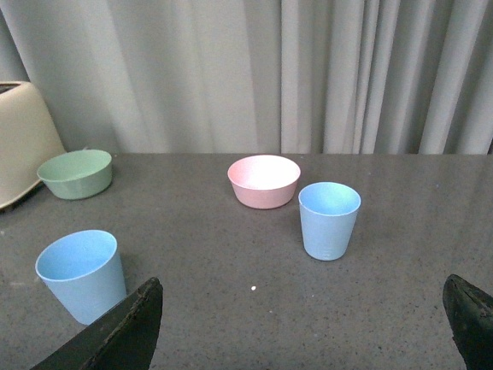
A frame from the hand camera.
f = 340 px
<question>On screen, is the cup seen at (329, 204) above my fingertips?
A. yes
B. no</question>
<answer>A. yes</answer>
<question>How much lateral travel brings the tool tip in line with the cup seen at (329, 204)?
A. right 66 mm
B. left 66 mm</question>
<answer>A. right 66 mm</answer>
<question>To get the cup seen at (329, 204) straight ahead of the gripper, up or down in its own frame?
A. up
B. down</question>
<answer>B. down</answer>
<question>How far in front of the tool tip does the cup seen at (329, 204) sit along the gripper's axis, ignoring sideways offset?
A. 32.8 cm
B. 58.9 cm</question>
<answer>A. 32.8 cm</answer>
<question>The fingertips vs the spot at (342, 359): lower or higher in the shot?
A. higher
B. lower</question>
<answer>A. higher</answer>
